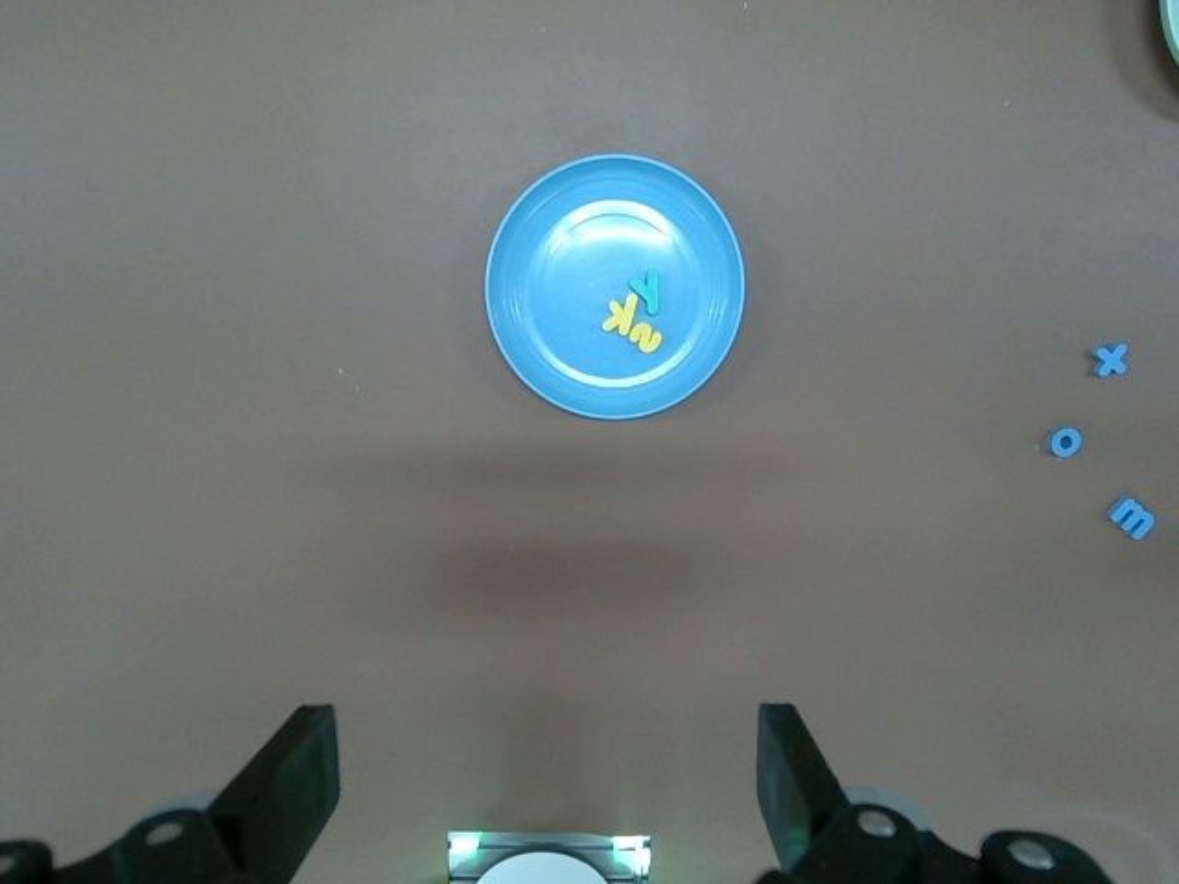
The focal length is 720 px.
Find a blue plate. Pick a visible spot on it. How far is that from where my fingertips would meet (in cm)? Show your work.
Where the fingertips would meet: at (550, 720), depth: about 16.4 cm
Blue plate: at (616, 271), depth: about 55.7 cm
Forward = object depth - fingertip depth = 55.7 - 16.4 = 39.3 cm
Right of the fingertips: about 2.7 cm
Down from the fingertips: about -20.2 cm
Straight-line distance = sqrt(forward^2 + right^2 + down^2) = sqrt(39.3^2 + 2.7^2 + (-20.2)^2) = 44.3 cm
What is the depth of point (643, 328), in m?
0.566
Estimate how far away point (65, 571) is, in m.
0.614
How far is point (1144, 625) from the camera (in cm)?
64.8
